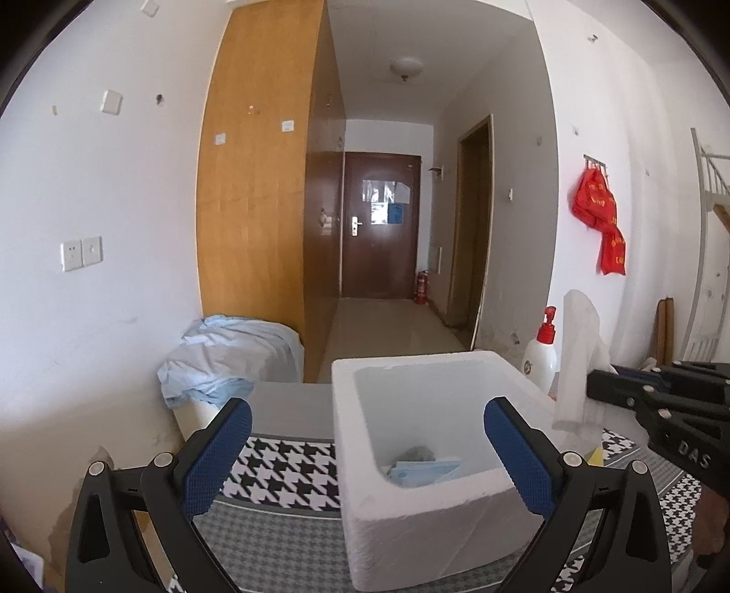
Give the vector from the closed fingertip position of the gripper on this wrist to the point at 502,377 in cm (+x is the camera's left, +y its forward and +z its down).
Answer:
(-13.6, 12.4, 2.5)

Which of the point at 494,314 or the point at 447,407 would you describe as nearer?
the point at 447,407

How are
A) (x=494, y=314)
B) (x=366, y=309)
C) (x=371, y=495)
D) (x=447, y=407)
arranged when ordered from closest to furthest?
(x=371, y=495)
(x=447, y=407)
(x=494, y=314)
(x=366, y=309)

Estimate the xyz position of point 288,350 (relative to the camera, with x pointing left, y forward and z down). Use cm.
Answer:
(36.5, 127.0, 15.3)

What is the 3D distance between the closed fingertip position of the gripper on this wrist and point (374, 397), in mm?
144

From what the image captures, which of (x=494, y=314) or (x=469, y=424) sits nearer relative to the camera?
(x=469, y=424)

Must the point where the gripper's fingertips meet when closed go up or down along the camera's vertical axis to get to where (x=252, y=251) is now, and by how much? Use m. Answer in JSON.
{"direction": "up", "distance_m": 0.360}

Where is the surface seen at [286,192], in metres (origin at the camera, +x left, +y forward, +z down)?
(0.379, 1.191, -0.587)

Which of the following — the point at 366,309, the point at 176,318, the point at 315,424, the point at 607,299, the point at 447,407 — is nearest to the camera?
the point at 447,407

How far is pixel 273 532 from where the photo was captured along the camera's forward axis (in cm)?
22.2

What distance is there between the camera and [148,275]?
0.881 meters

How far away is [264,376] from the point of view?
103.3 cm

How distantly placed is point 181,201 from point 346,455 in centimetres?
139.2

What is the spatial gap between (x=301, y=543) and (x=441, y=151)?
12.237 ft

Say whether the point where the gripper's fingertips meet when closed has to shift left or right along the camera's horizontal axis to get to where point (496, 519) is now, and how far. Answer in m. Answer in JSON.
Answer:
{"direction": "right", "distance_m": 0.083}

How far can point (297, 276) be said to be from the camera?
132.5 centimetres

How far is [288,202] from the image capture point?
1206 mm

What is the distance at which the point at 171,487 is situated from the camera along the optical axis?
52 mm

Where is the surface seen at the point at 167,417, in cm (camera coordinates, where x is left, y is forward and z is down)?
(90.2, 97.4, 45.1)

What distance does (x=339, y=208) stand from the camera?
327.6 cm

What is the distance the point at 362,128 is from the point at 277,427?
3.934 metres

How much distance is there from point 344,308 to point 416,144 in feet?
8.082

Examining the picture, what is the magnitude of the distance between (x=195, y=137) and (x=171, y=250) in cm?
61.0

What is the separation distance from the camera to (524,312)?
4.979 ft

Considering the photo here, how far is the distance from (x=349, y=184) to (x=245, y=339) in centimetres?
296.5

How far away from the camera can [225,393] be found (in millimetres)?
933
